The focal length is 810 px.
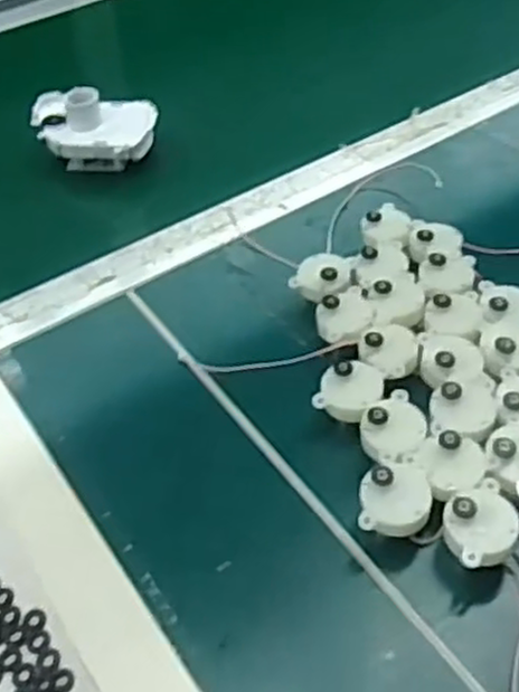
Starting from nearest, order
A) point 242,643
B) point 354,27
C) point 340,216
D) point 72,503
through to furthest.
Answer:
point 242,643
point 72,503
point 340,216
point 354,27

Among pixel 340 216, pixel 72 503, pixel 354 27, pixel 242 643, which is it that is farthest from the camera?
pixel 354 27

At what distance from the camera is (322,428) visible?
0.45 m

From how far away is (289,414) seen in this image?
45.9 centimetres

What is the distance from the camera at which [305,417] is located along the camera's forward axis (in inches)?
17.95

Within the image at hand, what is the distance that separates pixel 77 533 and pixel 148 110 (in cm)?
35.7

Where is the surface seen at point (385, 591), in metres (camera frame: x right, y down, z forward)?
(0.056, 0.110, 0.392)

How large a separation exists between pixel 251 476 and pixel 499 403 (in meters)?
0.13

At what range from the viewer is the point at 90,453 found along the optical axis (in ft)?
1.45

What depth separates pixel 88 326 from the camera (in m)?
0.51

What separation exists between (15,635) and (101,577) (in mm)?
44

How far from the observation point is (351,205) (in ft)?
1.90

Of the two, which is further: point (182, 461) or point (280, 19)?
point (280, 19)

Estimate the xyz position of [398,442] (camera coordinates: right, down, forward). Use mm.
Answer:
(68, 46, 413)

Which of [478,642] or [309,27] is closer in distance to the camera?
[478,642]

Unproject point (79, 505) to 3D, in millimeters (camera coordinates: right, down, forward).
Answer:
(-92, 80, 421)

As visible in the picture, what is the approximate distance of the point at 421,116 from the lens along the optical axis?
0.65m

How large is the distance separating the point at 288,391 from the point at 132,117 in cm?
28.2

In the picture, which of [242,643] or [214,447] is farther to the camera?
[214,447]

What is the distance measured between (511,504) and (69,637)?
0.682ft

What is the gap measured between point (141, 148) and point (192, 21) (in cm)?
38.1

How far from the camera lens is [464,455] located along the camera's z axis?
40.8 centimetres

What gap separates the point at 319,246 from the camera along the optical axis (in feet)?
1.81
